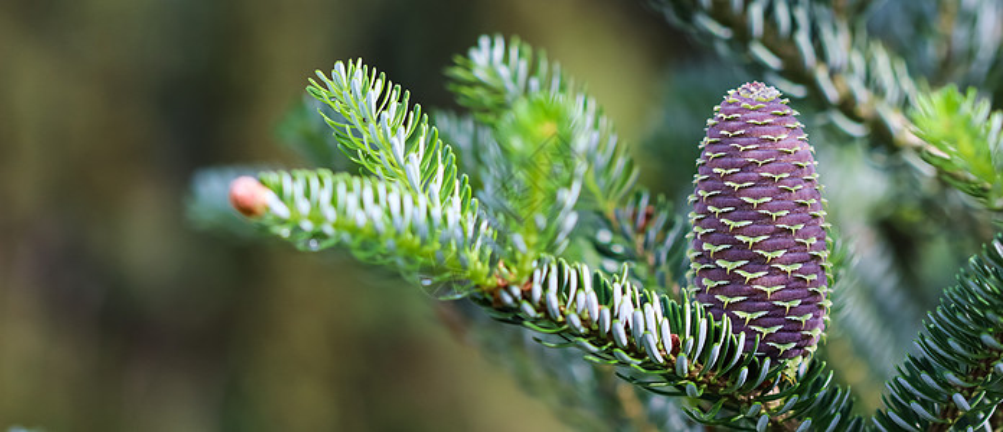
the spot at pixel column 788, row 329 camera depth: 0.236 m
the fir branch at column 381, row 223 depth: 0.207 m
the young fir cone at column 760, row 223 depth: 0.233 m
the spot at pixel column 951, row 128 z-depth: 0.230 m
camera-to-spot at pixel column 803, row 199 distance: 0.234 m
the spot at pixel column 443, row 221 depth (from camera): 0.215 m
